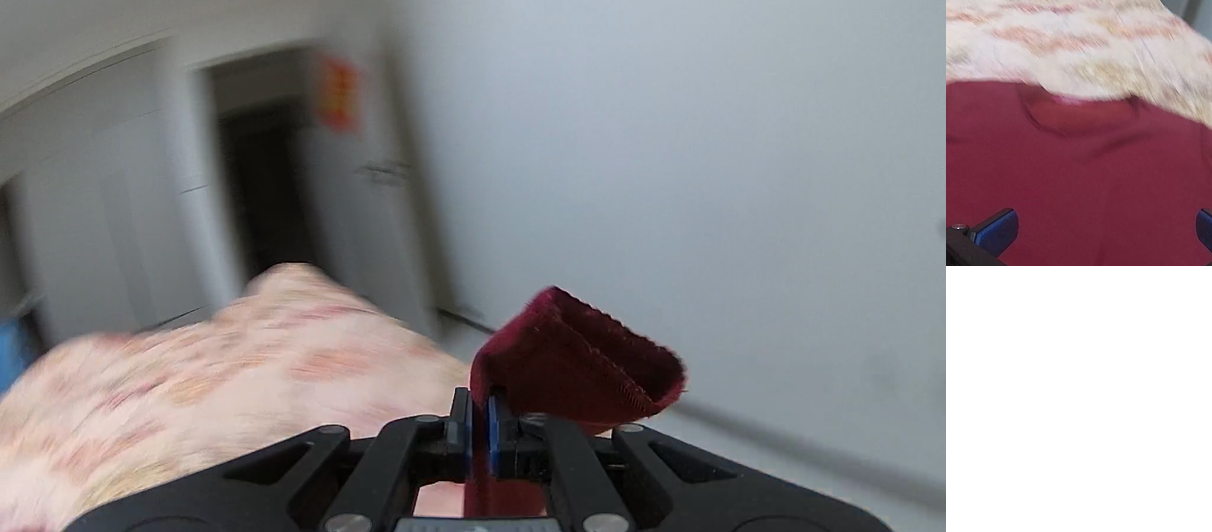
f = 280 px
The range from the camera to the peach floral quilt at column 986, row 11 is 0.740 metres.
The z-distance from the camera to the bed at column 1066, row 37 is 0.616 metres.
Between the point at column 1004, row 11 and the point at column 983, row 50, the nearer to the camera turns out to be the point at column 983, row 50.
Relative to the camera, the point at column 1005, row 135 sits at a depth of 0.313 metres.
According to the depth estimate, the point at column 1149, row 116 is 0.382 metres from the camera.
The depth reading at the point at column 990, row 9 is 0.757 metres.
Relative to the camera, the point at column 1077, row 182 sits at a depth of 0.275 metres.
